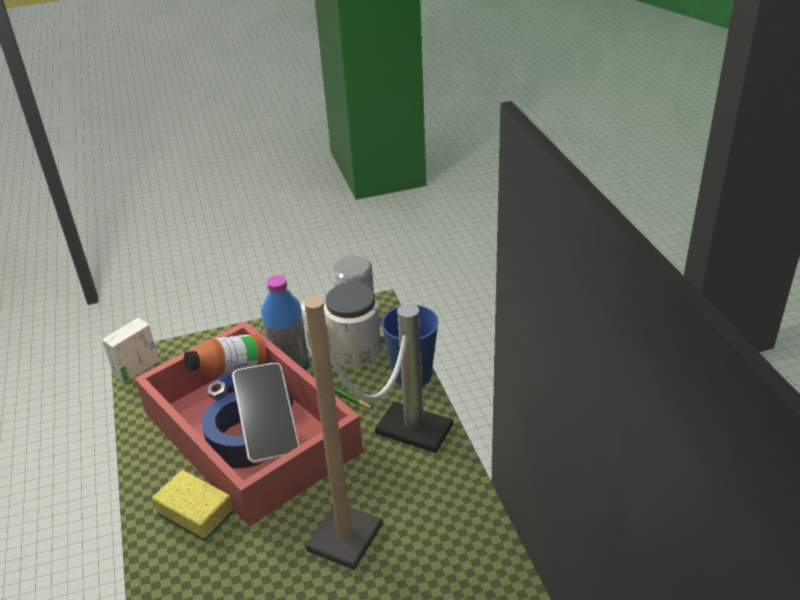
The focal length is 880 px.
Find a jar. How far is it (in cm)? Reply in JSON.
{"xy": [353, 324], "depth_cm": 138.3}
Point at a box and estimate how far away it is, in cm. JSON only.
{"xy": [130, 350], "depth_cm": 142.4}
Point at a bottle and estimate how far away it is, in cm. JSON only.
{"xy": [285, 321], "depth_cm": 136.2}
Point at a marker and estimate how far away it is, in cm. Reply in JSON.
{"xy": [350, 397], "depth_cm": 137.5}
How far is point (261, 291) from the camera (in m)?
2.79
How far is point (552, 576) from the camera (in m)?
1.75
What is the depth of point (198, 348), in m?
1.34
